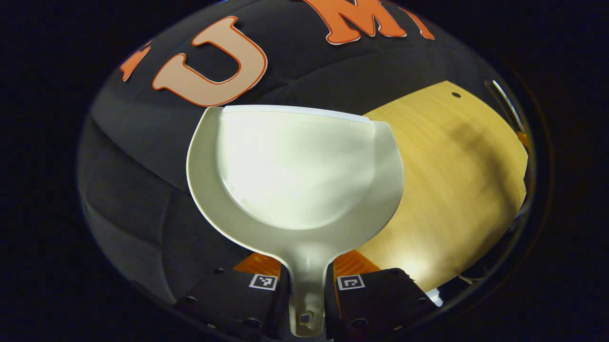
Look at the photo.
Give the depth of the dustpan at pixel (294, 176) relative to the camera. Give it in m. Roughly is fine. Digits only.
0.14

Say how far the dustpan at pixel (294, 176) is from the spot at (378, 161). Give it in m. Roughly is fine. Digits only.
0.09

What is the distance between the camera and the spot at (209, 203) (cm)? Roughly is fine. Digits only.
10

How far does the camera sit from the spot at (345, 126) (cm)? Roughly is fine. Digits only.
14

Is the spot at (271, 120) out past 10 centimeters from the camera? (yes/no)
yes

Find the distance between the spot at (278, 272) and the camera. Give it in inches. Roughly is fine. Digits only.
3

